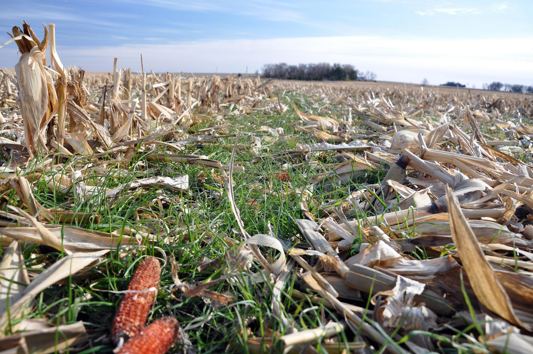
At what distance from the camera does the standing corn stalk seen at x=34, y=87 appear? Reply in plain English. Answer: Measured from the camera, the standing corn stalk seen at x=34, y=87 is 120.8 cm away.
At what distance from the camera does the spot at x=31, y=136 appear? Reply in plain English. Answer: Measured from the camera, the spot at x=31, y=136 is 124.0 cm away.
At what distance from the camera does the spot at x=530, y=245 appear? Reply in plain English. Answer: Measured from the camera, the spot at x=530, y=245 is 112.0 cm away.
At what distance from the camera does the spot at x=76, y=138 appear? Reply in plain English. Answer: Measured from the camera, the spot at x=76, y=138 is 128.7 cm away.
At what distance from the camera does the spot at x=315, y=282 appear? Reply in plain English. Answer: Measured from the camera, the spot at x=315, y=282 is 109.5 cm away.
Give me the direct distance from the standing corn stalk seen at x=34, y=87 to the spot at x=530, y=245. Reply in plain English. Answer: A straight line from the standing corn stalk seen at x=34, y=87 to the spot at x=530, y=245 would be 157.3 cm long.
